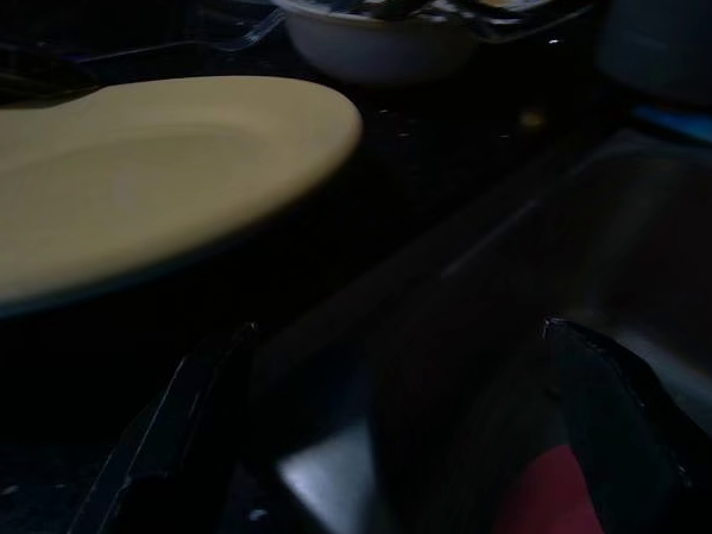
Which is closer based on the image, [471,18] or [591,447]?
[591,447]

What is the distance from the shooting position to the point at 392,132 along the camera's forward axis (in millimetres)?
270

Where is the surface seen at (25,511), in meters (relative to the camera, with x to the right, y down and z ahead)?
(-0.072, 0.053, 0.106)

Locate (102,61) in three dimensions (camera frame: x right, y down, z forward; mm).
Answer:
(-175, -142, 333)

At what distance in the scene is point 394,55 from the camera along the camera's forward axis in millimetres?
270

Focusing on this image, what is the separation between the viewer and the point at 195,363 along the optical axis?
85 mm

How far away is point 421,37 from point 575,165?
13.7cm

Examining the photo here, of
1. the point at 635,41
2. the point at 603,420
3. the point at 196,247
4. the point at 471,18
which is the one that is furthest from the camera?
the point at 635,41

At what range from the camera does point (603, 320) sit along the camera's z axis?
1.313 ft

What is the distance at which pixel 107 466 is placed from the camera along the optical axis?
6.6 centimetres

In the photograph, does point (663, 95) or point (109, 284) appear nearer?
point (109, 284)

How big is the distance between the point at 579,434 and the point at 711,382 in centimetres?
36.9

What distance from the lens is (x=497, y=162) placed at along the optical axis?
0.265m

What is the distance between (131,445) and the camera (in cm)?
6.9

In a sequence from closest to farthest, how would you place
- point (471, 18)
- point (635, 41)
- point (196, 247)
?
point (196, 247) → point (471, 18) → point (635, 41)

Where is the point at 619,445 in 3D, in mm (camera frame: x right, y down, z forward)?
(43, 29, 77)

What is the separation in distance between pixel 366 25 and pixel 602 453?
23.8cm

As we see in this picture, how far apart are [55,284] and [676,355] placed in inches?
16.79

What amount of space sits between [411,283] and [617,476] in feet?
0.492

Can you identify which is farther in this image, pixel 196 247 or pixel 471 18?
pixel 471 18

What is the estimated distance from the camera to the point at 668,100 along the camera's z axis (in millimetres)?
320

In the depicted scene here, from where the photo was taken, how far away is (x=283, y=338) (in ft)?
0.572

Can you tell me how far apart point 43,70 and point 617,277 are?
0.410 m
